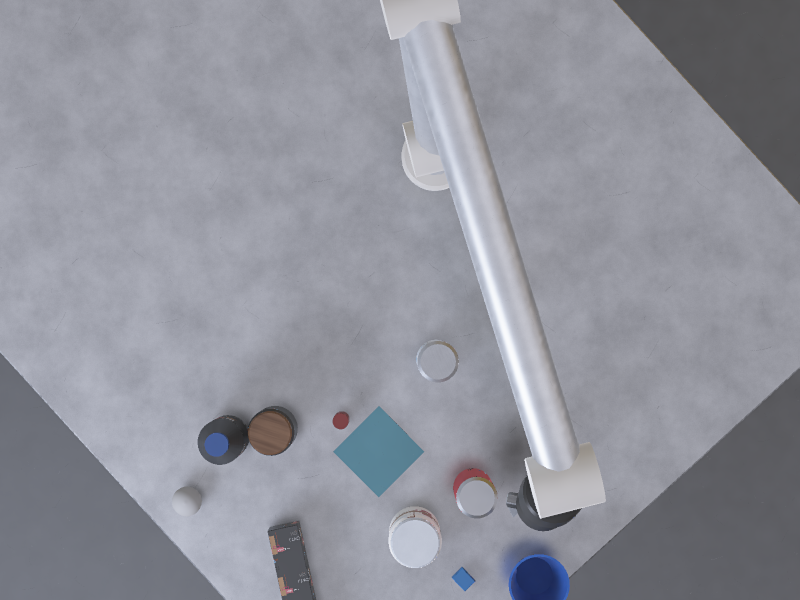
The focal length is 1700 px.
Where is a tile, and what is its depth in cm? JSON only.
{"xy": [378, 451], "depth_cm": 230.1}
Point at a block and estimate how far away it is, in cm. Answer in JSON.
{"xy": [463, 579], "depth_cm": 228.8}
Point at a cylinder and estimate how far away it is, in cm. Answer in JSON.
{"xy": [341, 420], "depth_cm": 225.7}
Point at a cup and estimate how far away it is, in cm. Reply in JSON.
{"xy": [539, 579], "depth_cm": 229.7}
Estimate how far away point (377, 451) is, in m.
2.30
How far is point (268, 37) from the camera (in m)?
2.31
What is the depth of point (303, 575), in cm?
225.5
